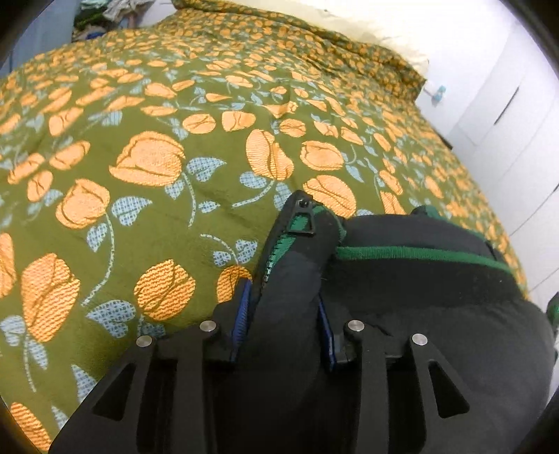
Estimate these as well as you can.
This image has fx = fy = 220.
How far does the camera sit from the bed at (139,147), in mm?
112mm
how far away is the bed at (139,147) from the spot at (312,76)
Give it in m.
0.528m
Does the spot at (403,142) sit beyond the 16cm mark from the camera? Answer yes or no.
Yes
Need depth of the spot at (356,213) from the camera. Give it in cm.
16.1cm
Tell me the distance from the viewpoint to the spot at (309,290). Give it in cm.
9.1cm
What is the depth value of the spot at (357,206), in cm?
16.6cm
